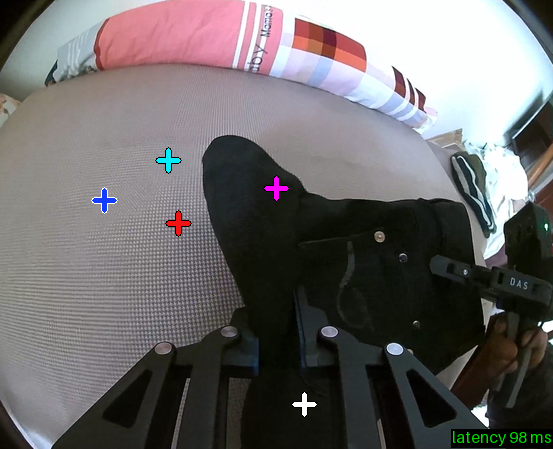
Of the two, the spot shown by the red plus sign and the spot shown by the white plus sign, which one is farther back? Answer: The spot shown by the red plus sign.
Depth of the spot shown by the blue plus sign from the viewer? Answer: 15.5 cm.
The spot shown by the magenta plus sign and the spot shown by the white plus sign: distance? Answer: 14.4 cm.
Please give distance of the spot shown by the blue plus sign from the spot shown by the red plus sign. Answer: 8.4 cm.
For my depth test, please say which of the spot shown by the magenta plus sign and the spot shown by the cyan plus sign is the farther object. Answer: The spot shown by the cyan plus sign.
